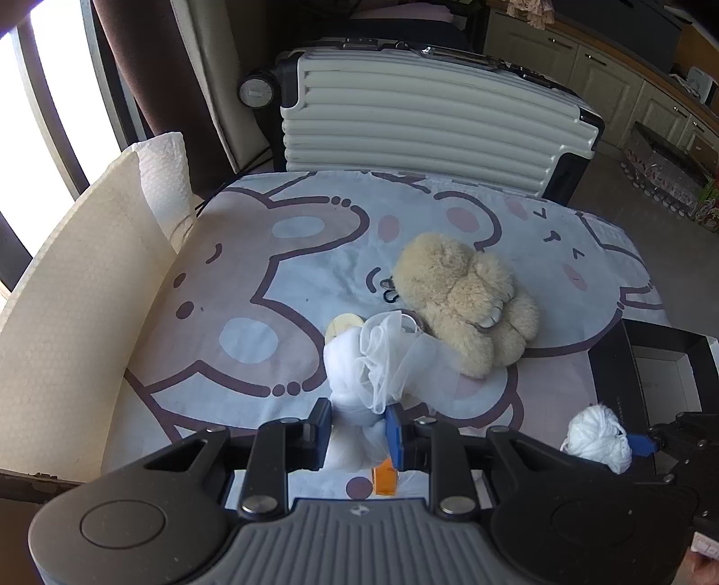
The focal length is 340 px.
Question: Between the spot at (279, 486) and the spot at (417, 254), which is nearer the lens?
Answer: the spot at (279, 486)

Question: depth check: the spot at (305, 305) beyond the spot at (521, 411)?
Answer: yep

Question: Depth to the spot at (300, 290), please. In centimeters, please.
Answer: 34.9cm

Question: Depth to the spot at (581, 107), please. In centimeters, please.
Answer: 32.6cm

